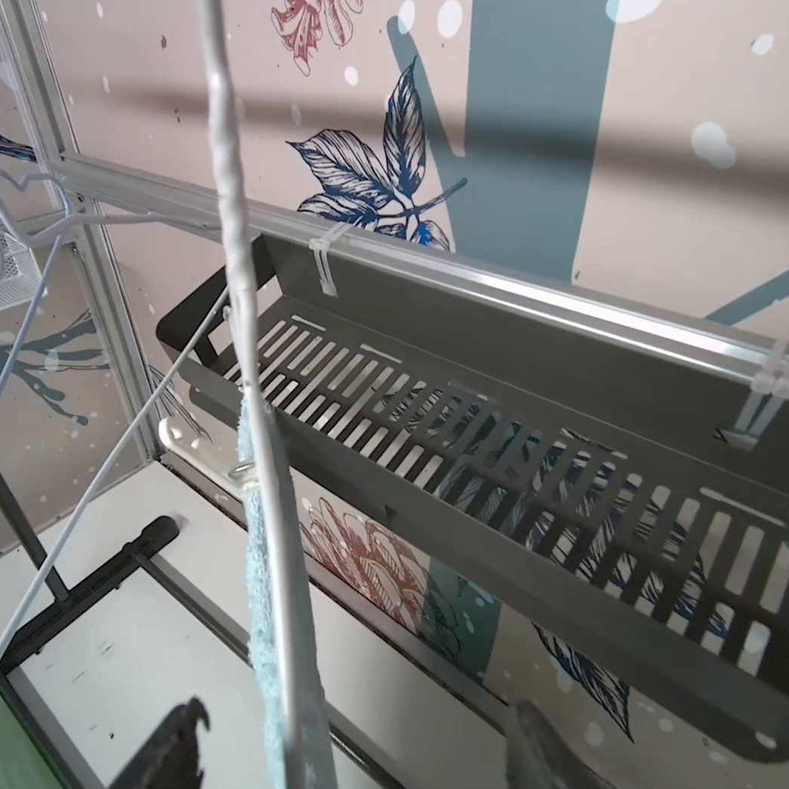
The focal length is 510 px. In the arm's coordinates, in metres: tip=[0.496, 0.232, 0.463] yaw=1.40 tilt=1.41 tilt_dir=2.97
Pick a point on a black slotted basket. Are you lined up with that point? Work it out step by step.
Black slotted basket: pixel (717, 566)
Where the gripper would land if it went straight down: below the picture
Gap right in the picture: about 0.171 m
Gap up in the picture: about 0.116 m
Picture right, in the arm's axes = (cos(yaw), sin(yaw)) = (cos(1.40), sin(1.40)) = (0.170, 0.985)
Picture up, in the arm's axes = (-sin(yaw), cos(yaw)) = (-0.985, 0.170)
Move = gap right * picture right + gap up * picture up = 0.171 * (0.170, 0.985) + 0.116 * (-0.985, 0.170) = (-0.085, 0.188) m
New position = tip + move = (0.496, 0.232) + (-0.085, 0.188) = (0.411, 0.420) m
Distance to move = sqrt((-0.085)^2 + 0.188^2) = 0.206 m
Lined up (within 0.02 m)? 0.206 >= 0.02, so no
